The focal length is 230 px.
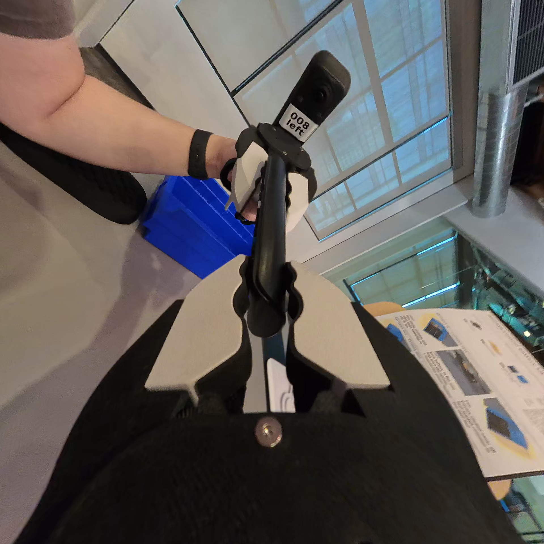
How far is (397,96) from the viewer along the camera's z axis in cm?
255.9

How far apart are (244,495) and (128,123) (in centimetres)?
38.9

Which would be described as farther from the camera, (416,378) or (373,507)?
(416,378)

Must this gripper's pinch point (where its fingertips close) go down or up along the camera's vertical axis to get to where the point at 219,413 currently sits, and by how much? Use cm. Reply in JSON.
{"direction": "down", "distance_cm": 4.1}

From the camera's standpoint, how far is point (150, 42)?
2.018 m

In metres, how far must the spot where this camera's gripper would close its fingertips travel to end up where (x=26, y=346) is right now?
0.244

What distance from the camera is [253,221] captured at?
33.1 cm

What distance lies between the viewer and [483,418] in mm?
369

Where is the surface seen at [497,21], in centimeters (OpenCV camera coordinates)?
(160.7, -179.1, 162.9)

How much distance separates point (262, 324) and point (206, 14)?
9.750 ft

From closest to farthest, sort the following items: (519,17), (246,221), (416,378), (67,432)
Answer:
(416,378) < (67,432) < (246,221) < (519,17)

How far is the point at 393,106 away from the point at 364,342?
3.465 meters

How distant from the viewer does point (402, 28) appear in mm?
2185

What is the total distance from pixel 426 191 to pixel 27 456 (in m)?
4.176

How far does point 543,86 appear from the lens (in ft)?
6.697

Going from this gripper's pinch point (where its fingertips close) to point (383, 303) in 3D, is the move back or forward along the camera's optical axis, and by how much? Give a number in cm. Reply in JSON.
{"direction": "forward", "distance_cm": 40.8}

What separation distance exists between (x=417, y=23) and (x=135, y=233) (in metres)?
3.327

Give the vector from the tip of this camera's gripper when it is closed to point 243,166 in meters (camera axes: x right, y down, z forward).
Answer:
(-0.024, -0.089, 0.062)

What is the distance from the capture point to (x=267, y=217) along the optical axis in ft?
0.464

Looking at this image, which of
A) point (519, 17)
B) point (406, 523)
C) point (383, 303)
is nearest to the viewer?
point (406, 523)

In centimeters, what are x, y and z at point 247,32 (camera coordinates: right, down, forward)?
(-22.3, -218.1, 207.8)

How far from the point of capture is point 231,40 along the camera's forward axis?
2.099 meters

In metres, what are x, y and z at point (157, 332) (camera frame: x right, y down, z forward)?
(-0.040, 0.021, 0.080)

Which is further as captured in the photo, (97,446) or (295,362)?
(295,362)

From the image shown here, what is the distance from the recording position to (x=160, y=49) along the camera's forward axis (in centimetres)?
205.8

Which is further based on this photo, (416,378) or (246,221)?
(246,221)

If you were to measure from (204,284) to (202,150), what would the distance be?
0.954 feet
